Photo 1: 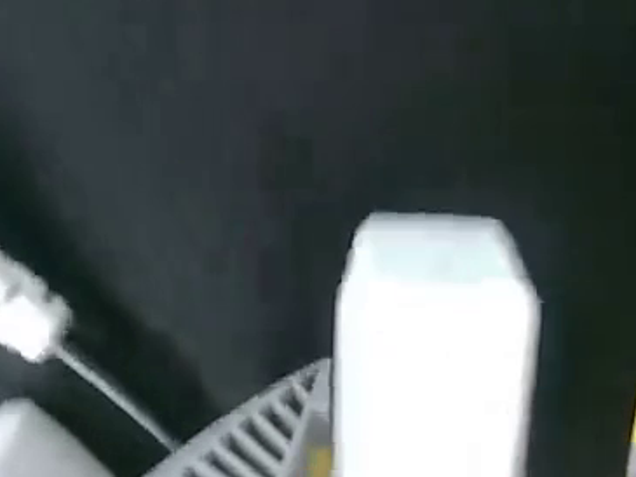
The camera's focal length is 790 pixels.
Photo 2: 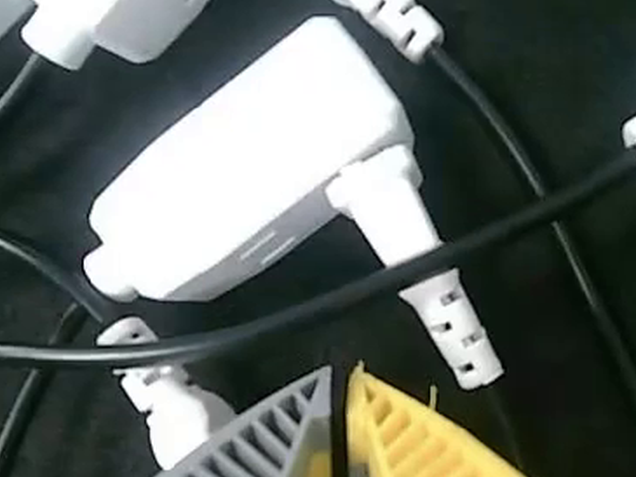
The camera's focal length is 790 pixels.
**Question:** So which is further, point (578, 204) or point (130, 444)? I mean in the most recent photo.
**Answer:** Point (130, 444)

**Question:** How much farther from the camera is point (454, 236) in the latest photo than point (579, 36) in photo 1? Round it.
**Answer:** 0.03 m

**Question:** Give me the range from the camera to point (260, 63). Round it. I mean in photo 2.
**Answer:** 0.12 m

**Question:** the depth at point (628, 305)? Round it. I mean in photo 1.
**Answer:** 0.12 m

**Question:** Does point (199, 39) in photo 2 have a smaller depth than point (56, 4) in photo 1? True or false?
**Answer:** False

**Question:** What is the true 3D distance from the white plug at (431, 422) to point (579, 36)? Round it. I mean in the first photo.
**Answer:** 0.06 m

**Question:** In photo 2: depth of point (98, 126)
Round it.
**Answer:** 0.16 m

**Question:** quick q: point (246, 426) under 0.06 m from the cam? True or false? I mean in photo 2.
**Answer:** False

